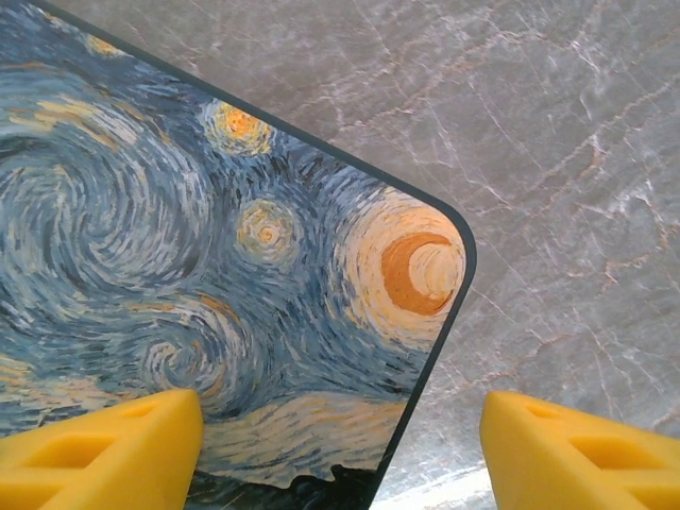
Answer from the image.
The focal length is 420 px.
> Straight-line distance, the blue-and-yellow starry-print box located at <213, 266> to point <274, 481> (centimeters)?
roughly 5.0 centimeters
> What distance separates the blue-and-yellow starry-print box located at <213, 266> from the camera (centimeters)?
roughly 9.4 centimeters
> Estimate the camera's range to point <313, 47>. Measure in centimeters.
roughly 17.7 centimeters
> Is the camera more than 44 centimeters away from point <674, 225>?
no
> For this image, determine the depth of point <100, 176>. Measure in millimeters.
roughly 93 millimeters
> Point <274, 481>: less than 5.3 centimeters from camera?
no
